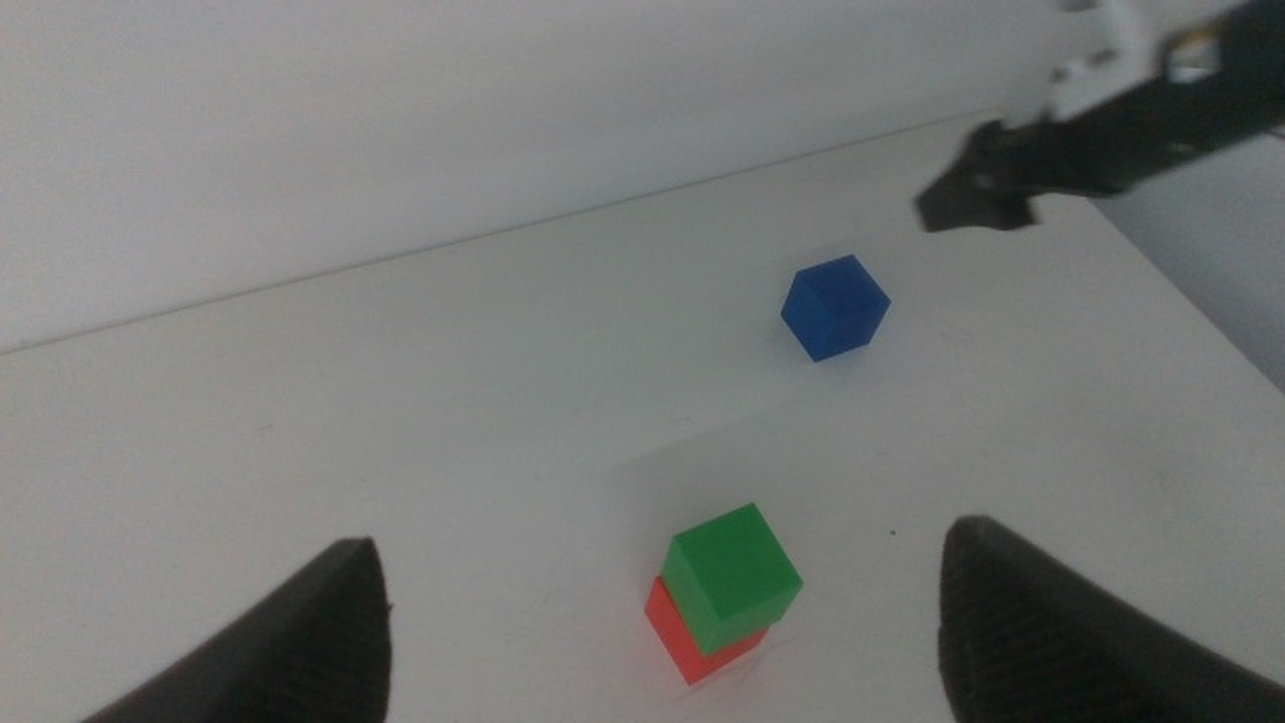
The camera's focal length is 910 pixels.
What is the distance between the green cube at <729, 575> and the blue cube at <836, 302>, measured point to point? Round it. roughly 26 cm
